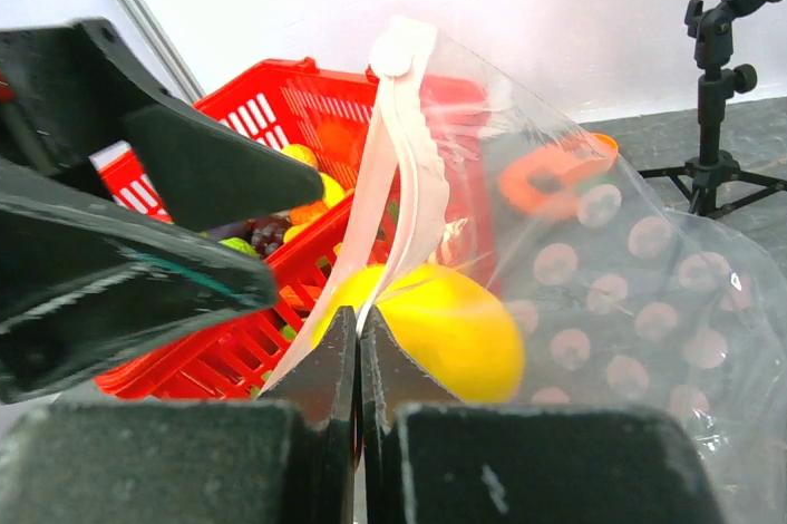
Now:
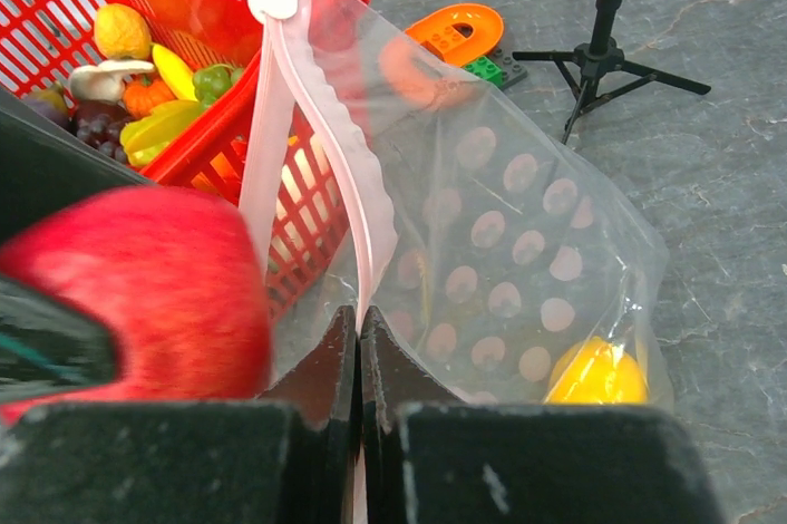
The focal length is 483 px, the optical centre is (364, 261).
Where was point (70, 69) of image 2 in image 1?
hidden
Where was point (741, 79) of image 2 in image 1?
out of view
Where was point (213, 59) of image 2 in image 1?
hidden
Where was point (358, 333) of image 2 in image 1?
on the gripper
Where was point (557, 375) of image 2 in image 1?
hidden
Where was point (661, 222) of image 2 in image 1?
out of view
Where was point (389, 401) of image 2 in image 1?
on the gripper
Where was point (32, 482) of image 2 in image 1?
on the gripper
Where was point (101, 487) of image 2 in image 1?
on the gripper
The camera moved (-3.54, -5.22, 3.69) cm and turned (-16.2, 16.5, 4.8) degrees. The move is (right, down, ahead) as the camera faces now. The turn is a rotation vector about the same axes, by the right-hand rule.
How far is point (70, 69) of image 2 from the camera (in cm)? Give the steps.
In image 1: hidden, so can't triangulate
Depth by eye ≈ 55.5 cm
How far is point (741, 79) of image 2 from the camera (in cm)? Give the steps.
In image 1: out of view, so can't triangulate
Depth by eye ≈ 44.8 cm
